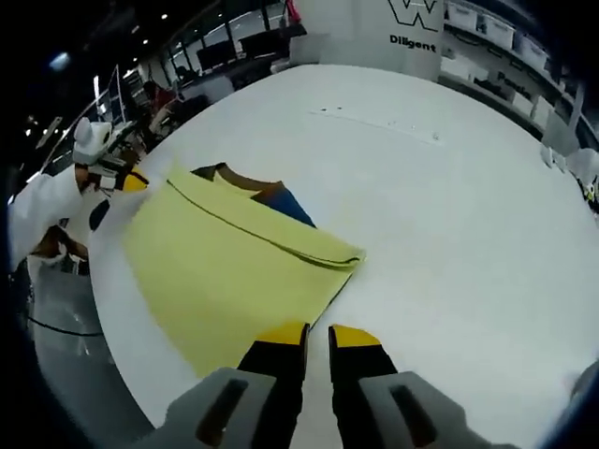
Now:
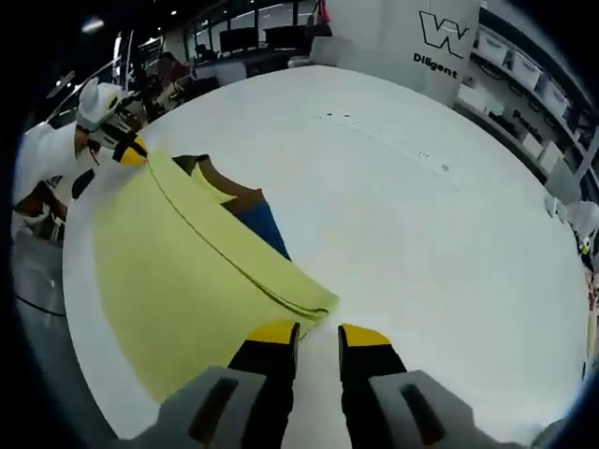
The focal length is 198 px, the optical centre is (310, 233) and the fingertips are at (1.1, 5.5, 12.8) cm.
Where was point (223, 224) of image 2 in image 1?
[255, 212]
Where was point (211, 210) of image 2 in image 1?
[242, 204]
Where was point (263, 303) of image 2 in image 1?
[300, 268]
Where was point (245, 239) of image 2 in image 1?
[277, 221]
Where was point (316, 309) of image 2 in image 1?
[348, 259]
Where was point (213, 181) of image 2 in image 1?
[236, 183]
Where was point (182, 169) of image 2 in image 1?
[203, 178]
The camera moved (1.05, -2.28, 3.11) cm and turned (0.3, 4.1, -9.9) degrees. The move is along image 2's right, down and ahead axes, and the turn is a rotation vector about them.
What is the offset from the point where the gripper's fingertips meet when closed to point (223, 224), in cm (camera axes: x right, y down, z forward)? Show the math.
Match in image 1: (255, 212)
Lens distortion: too large to triangulate
Depth by eye ~ 17.2 cm
Right of the camera ~ -8.1 cm
Down from the camera ~ -0.8 cm
From the fingertips = (right, down, depth) - fingertips = (-8.1, -0.8, 17.2) - (1.1, 5.5, 12.8) = (-9.2, -6.3, 4.4) cm
Would the fingertips close on that exact spot? no
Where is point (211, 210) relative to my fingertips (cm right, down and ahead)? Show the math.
Match in image 1: (242, 204)
Lens distortion: too large to triangulate
Depth by eye ~ 18.0 cm
Right of the camera ~ -9.9 cm
Down from the camera ~ -2.3 cm
From the fingertips = (right, down, depth) - fingertips = (-9.9, -2.3, 18.0) - (1.1, 5.5, 12.8) = (-11.0, -7.8, 5.2) cm
Would the fingertips close on that exact spot? no
